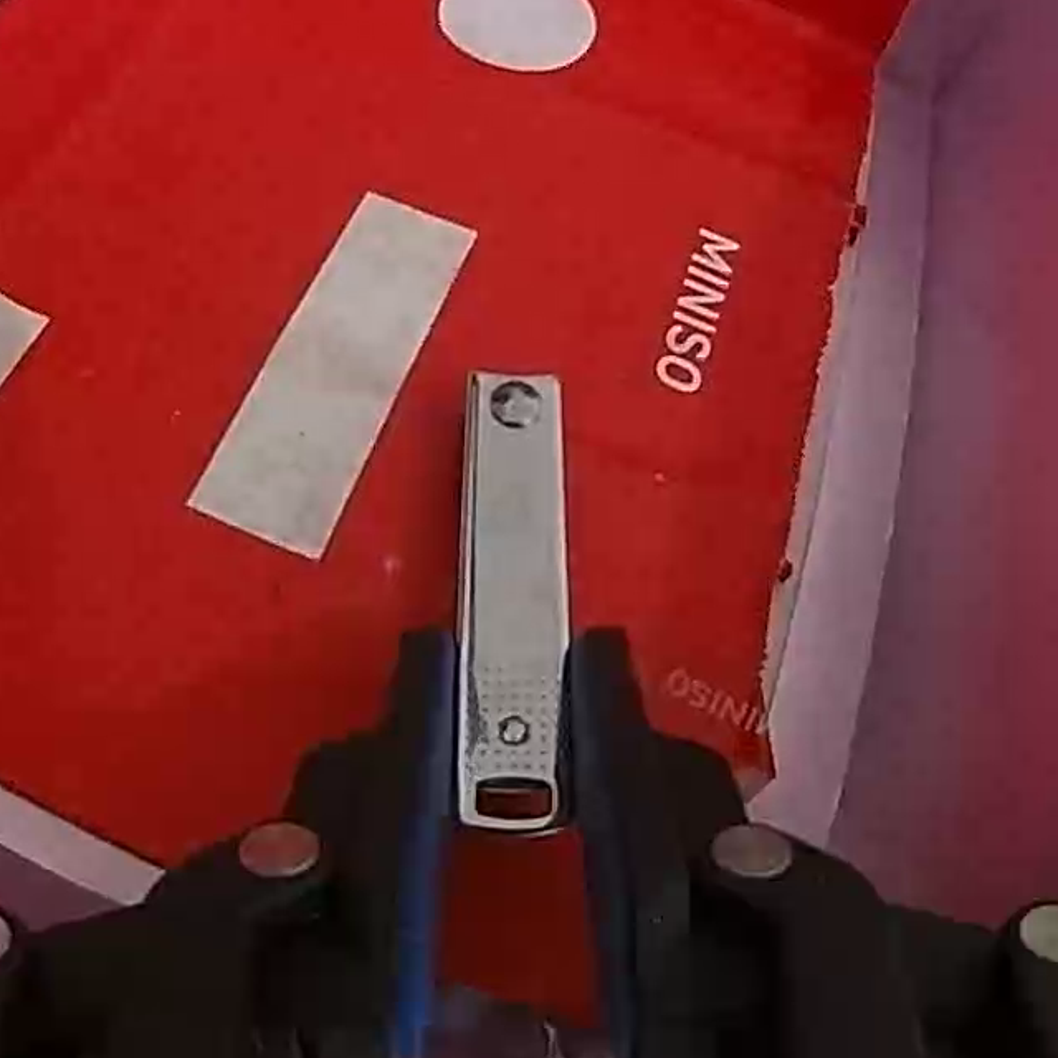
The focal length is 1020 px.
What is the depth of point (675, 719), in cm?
13.2
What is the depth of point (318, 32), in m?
0.183
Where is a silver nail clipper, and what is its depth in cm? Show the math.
Position in the image: (508, 498)
Opposite edges: (458, 603), (567, 603)
Apparent size = 567 − 458 = 109 px
True size ≈ 1.4 cm
Depth = focal length × true size ÷ apparent size = 1020 × 1.4 ÷ 109 = 13.1 cm
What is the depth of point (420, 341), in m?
0.155
